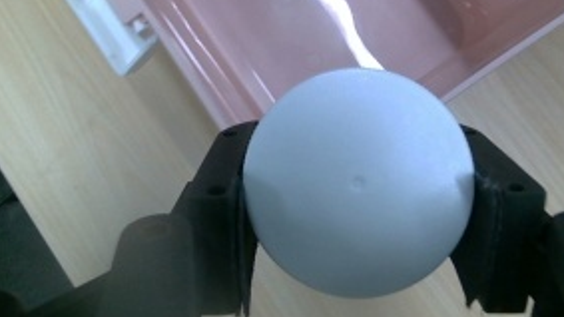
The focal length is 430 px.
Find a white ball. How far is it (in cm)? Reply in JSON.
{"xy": [357, 172], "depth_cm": 8.0}
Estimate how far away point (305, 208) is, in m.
0.080
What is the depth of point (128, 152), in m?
0.290
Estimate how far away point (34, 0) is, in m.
0.291
